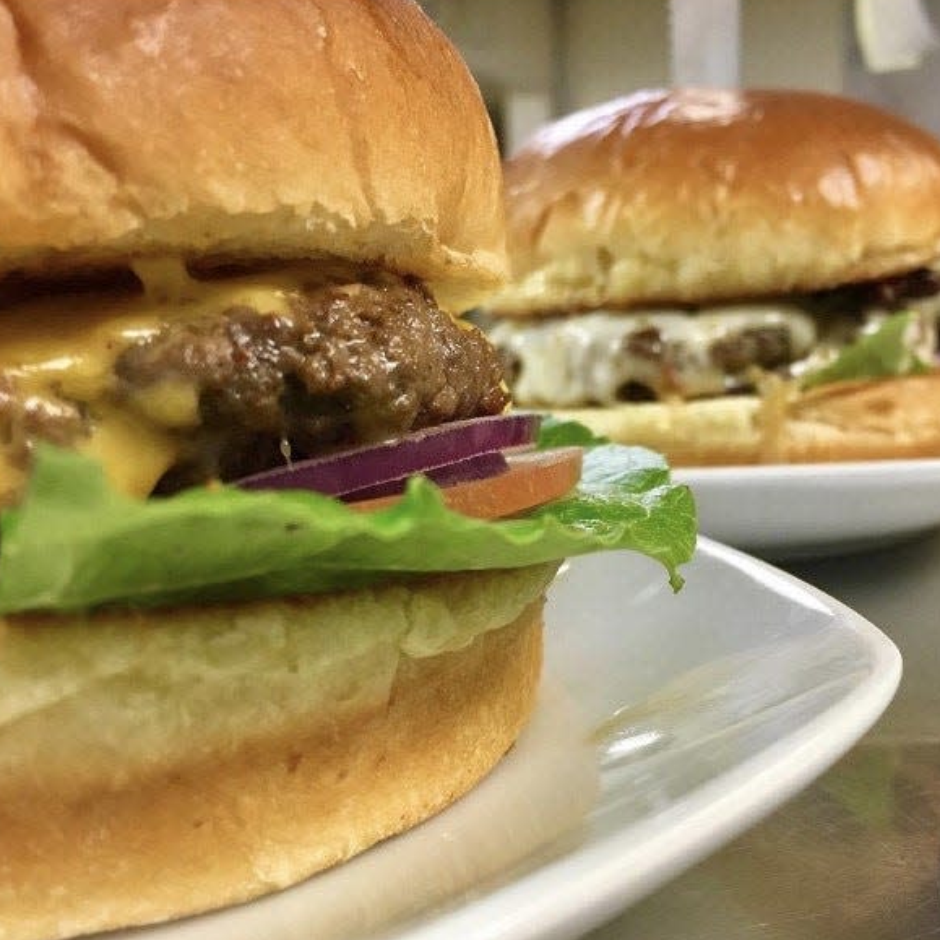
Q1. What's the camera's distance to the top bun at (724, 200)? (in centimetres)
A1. Somewhere near 45.8 cm.

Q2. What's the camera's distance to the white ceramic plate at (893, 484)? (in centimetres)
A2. Somewhere near 40.0 cm.

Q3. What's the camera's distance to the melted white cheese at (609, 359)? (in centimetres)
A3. Somewhere near 46.8 cm.

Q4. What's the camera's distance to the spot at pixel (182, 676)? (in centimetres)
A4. Somewhere near 27.9 cm.

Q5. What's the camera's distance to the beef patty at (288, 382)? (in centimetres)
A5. Somewhere near 29.1 cm.

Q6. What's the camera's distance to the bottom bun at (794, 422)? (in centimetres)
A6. Somewhere near 46.1 cm.

